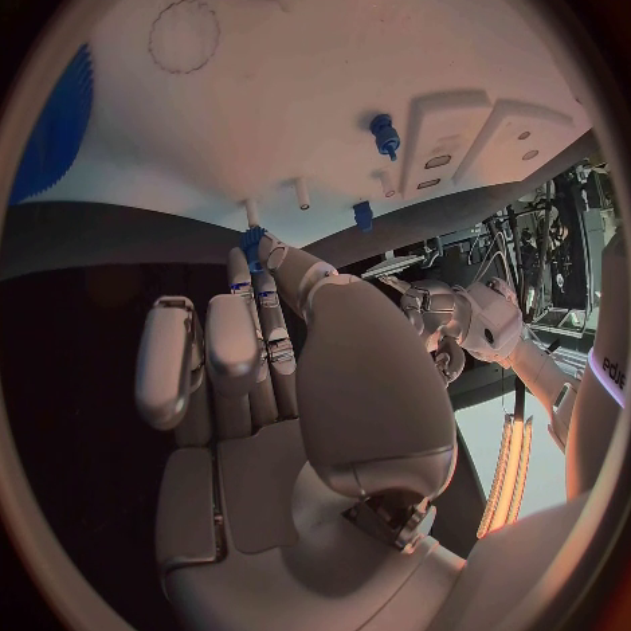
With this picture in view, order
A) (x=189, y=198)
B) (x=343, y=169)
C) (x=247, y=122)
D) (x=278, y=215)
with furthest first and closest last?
(x=278, y=215) > (x=343, y=169) > (x=189, y=198) > (x=247, y=122)

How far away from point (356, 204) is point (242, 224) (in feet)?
0.404

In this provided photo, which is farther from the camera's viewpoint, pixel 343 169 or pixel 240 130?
pixel 343 169

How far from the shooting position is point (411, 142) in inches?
3.67

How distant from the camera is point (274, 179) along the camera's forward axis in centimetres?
11.0

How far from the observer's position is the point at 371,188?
0.157 meters

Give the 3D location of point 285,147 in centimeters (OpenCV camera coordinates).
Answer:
(-1.7, -7.7, 8.5)

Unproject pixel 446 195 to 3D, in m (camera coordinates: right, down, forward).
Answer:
(0.184, -0.133, 0.194)

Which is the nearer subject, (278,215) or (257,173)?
(257,173)

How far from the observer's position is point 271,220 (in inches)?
6.64

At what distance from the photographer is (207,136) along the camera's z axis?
5.9 centimetres

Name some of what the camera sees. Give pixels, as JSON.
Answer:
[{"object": "small blue plastic peg", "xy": [250, 245]}]

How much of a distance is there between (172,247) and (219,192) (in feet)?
0.327

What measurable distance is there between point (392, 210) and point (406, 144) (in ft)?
0.438

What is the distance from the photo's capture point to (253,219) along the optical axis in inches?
4.75

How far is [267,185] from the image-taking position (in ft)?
0.375

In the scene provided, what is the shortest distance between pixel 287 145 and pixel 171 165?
0.213 feet

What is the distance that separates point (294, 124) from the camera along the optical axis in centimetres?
7.2
